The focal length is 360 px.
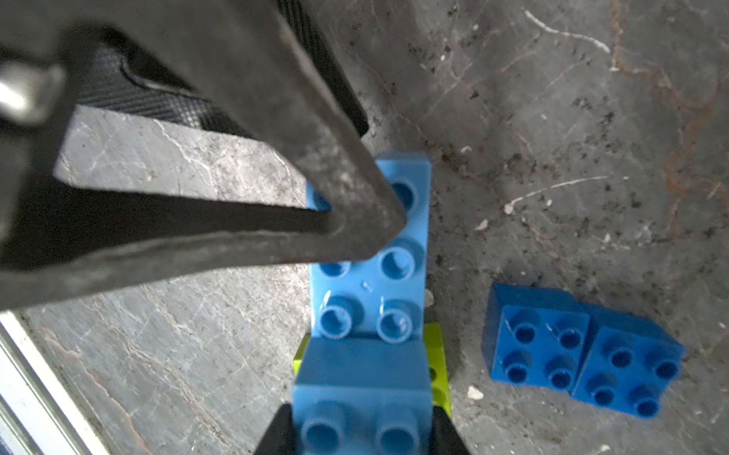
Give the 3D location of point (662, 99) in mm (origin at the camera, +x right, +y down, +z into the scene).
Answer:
(107, -43, 126)

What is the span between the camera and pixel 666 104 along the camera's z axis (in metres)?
0.126

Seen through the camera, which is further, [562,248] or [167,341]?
[167,341]

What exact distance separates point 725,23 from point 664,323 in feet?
0.348

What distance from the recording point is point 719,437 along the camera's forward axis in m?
0.160

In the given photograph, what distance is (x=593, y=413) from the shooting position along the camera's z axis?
0.538 feet

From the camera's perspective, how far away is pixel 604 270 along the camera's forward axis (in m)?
0.146

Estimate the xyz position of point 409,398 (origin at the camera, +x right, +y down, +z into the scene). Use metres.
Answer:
(0.010, 0.035, 0.081)

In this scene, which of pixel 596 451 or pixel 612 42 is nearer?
pixel 612 42

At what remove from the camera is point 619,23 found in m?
0.121

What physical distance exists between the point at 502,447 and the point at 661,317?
0.090m

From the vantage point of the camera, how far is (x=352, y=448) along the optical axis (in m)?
0.083

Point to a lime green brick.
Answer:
[438,366]

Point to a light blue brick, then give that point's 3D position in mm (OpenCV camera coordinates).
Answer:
(361, 449), at (-1, 47, 83)

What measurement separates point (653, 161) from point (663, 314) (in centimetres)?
6.1

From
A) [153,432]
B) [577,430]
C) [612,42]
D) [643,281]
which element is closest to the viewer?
[612,42]

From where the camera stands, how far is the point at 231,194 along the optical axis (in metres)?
0.154

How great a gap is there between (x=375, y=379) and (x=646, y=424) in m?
0.156

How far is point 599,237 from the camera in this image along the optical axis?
14.2 cm
